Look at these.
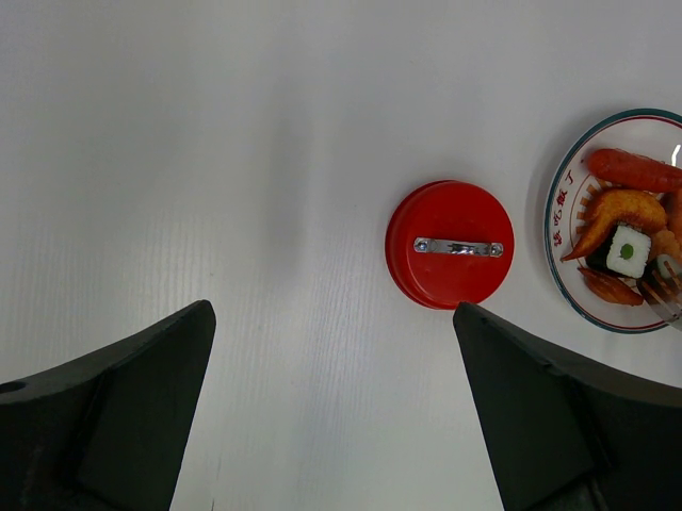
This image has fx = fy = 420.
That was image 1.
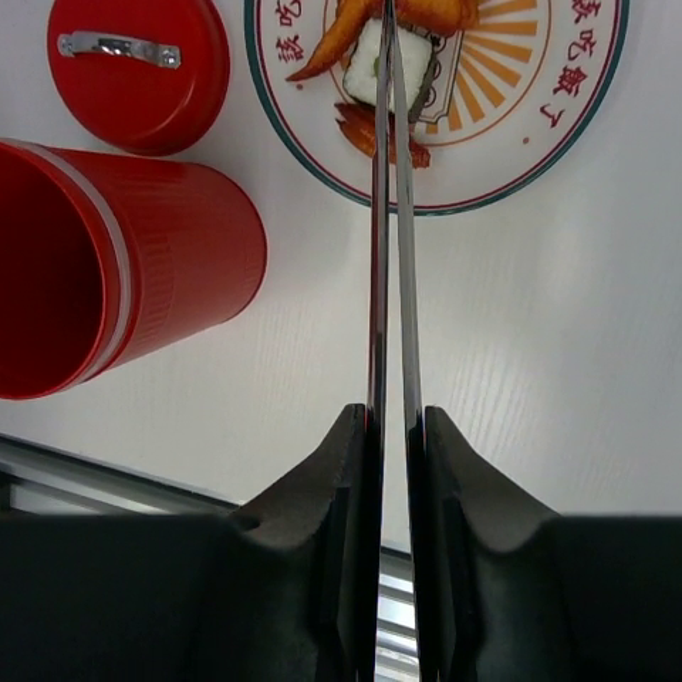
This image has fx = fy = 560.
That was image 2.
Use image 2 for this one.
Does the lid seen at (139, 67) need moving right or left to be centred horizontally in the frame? right
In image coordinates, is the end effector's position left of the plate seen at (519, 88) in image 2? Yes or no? yes
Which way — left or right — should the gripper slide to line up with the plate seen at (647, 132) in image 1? right
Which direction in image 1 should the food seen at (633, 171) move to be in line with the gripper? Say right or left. left
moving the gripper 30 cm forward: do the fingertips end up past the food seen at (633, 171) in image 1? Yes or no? yes
